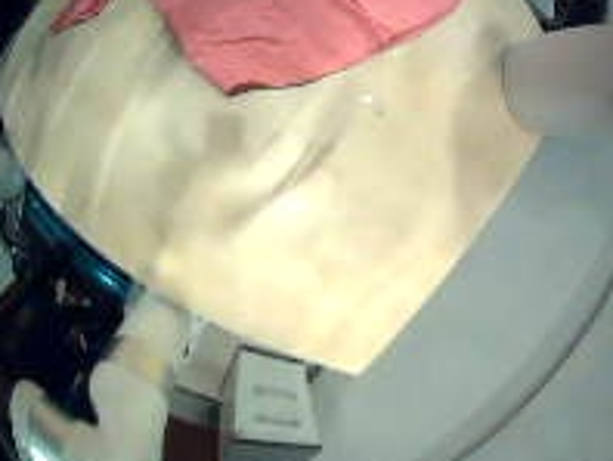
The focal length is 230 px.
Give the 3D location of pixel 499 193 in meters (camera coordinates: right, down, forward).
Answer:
(0.322, -0.069, 0.302)

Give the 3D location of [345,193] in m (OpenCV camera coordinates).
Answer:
(0.046, -0.046, 0.281)

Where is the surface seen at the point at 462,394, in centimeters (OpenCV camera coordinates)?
(45.5, 52.4, 50.9)

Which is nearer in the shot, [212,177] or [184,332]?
[212,177]

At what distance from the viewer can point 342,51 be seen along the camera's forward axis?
0.735ft

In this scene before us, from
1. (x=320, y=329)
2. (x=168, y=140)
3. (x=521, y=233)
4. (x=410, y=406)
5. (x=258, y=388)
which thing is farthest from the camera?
(x=258, y=388)

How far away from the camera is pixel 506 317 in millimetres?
511

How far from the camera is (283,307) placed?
1.055 feet

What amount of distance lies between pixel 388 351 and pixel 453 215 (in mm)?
783

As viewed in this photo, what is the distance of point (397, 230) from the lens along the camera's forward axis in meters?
0.304

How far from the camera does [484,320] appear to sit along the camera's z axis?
0.573 meters

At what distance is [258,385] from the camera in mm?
993

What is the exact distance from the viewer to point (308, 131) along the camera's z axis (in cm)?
25.5

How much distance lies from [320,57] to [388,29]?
0.092 meters

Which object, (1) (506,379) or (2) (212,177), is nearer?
(2) (212,177)

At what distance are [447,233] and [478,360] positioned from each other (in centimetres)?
55.0

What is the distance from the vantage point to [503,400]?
1.290ft

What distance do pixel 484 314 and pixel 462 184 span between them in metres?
0.572

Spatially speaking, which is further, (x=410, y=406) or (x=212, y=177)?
(x=410, y=406)

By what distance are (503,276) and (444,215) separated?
553 millimetres

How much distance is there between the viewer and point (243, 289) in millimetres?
307

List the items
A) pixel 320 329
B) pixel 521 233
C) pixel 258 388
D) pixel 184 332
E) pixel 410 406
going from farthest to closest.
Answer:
pixel 258 388 > pixel 410 406 > pixel 521 233 > pixel 320 329 > pixel 184 332

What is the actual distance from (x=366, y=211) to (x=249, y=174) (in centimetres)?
15.0
